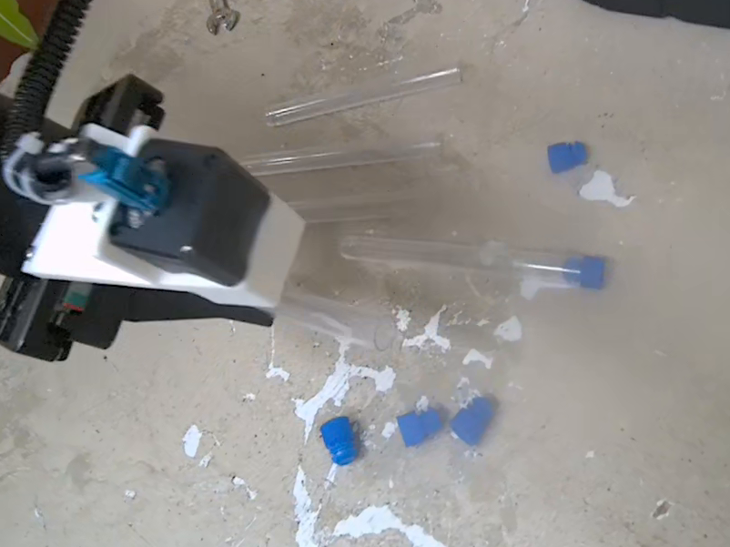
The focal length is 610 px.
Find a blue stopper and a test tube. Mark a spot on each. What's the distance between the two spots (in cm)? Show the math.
Blue stopper: at (471, 419), depth ≈ 30.4 cm
Test tube: at (307, 108), depth ≈ 45.9 cm
Offset in the image plane ≈ 21.9 cm
Depth offset = 45.9 - 30.4 = 15.5 cm
Total distance = √(offset in the image plane² + depth offset²) = √(21.9² + 15.5²) = 26.8 cm
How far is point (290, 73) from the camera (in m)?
0.484
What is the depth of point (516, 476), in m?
0.297
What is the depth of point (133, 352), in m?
0.395
